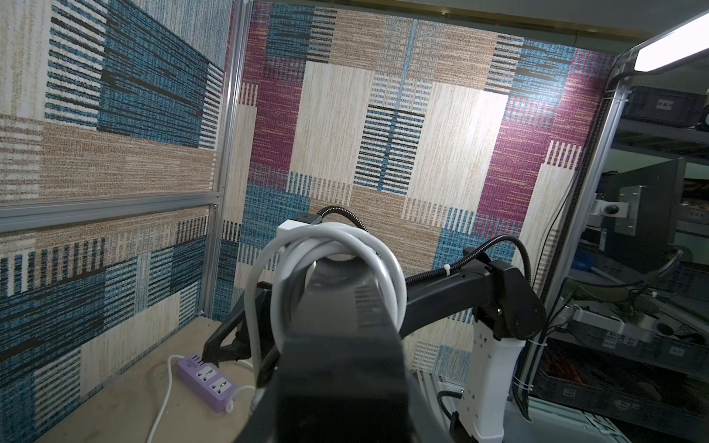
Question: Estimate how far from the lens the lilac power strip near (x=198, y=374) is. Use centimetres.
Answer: 56.7

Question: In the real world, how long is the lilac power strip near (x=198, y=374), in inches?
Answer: 6.5

